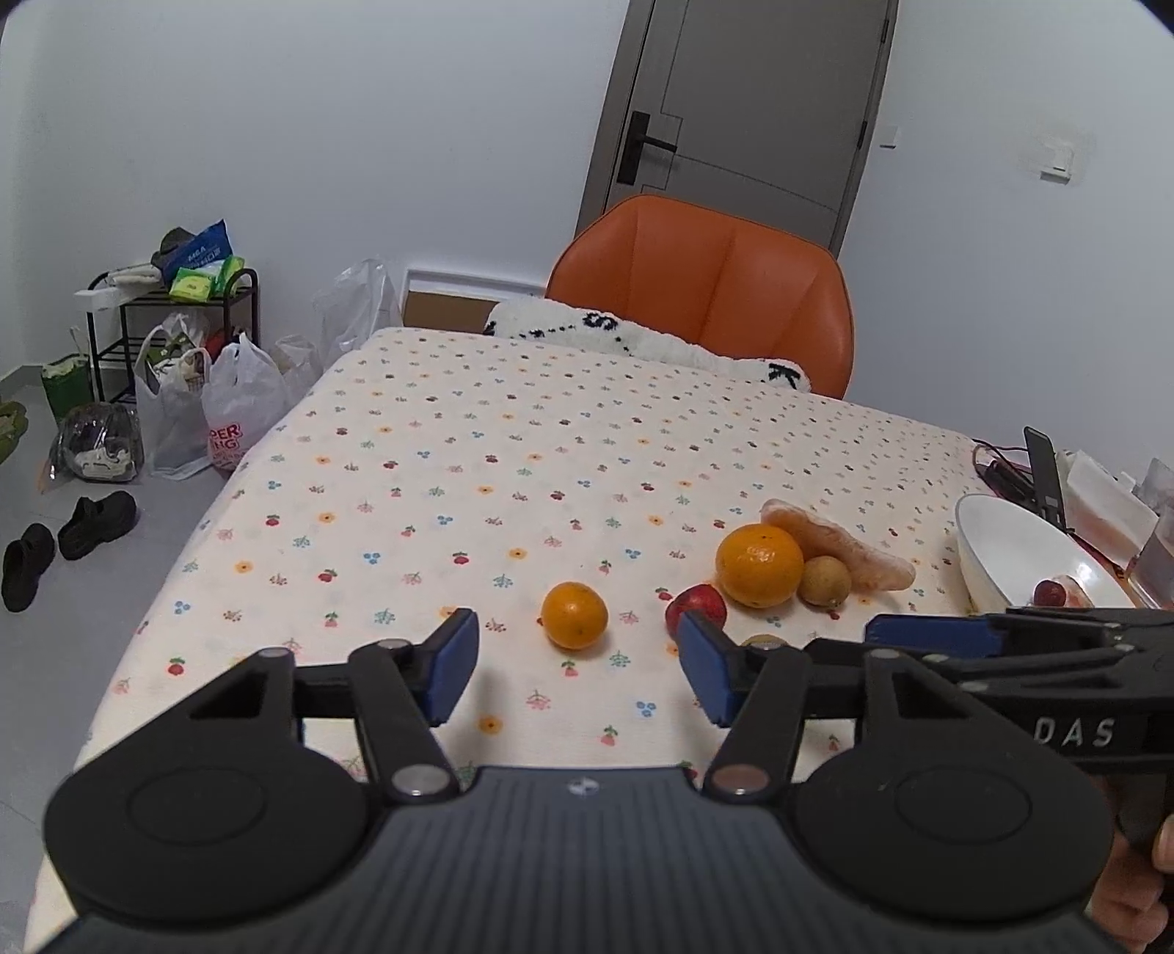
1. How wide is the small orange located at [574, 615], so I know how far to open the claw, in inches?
1.0 inches
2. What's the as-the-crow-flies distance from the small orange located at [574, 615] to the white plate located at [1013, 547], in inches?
13.7 inches
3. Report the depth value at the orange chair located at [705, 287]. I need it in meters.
0.820 meters
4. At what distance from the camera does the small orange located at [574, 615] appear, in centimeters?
19.1 centimeters
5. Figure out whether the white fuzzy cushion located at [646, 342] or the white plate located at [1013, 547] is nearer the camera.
the white plate
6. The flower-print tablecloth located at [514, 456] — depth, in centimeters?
30.7 centimeters
